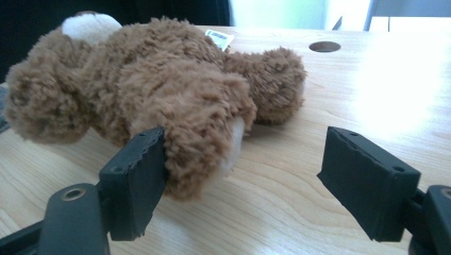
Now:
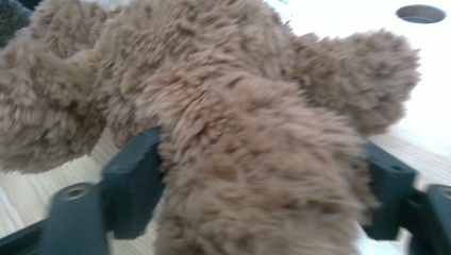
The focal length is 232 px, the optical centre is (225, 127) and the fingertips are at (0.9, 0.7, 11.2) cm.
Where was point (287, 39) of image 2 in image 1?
[216, 52]
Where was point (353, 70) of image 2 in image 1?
[260, 69]
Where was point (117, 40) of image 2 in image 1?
[105, 56]
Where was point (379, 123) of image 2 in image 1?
[284, 104]
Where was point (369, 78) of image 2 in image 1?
[270, 73]
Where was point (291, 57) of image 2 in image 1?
[221, 64]
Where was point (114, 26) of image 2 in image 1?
[102, 47]
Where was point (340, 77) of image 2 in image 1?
[253, 74]
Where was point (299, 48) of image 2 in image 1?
[226, 59]
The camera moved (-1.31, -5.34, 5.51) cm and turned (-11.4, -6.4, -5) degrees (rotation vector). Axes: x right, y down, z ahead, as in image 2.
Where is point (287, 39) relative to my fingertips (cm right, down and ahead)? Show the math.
In image 1: (216, 52)
Lens distortion: small
With the camera's turn undone = (216, 52) rotated by (11.4, 6.4, 5) degrees = (252, -3)
Parallax in y = -3 − 39 = -42 px
Pixels from centre = -3 − 127 = -130 px
Depth = (focal length × move down − pixels from centre × move ahead) / parallax = (232 × (-5.34) − (-130) × 5.51) / (-42) = (-1238.88 − (-716.3)) / (-42) = -522.58 / (-42) = 12.4 cm
Right of the camera = (x − centre x) × depth / focal length = (287 − 225) × 12.4 / 232 = 3.3 cm
Down from the camera = (y − centre y) × depth / focal length = (39 − 127) × 12.4 / 232 = -4.7 cm
From the fingertips = (right, down, depth) − fingertips = (3.3, -4.7, 12.4) − (0.9, 0.7, 11.2) = (2.4, -5.4, 1.2) cm
Between the fingers? no
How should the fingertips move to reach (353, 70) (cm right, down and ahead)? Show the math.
In image 1: (260, 69)
Lens distortion: small
With the camera's turn undone = (260, 69) rotated by (11.4, 6.4, 5) degrees = (298, 19)
Parallax in x = 298 − 353 = -55 px
Pixels from centre = 298 − 225 = 73 px
Depth = (focal length × move right − pixels from centre × move ahead) / parallax = (232 × (-1.31) − 73 × 5.51) / (-55) = (-303.92 − 402.23) / (-55) = -706.15 / (-55) = 12.8 cm
Right of the camera = (x − centre x) × depth / focal length = (353 − 225) × 12.8 / 232 = 7.1 cm
Down from the camera = (y − centre y) × depth / focal length = (70 − 127) × 12.8 / 232 = -3.1 cm
From the fingertips = (right, down, depth) − fingertips = (7.1, -3.1, 12.8) − (0.9, 0.7, 11.2) = (6.2, -3.8, 1.6) cm
Between the fingers? no
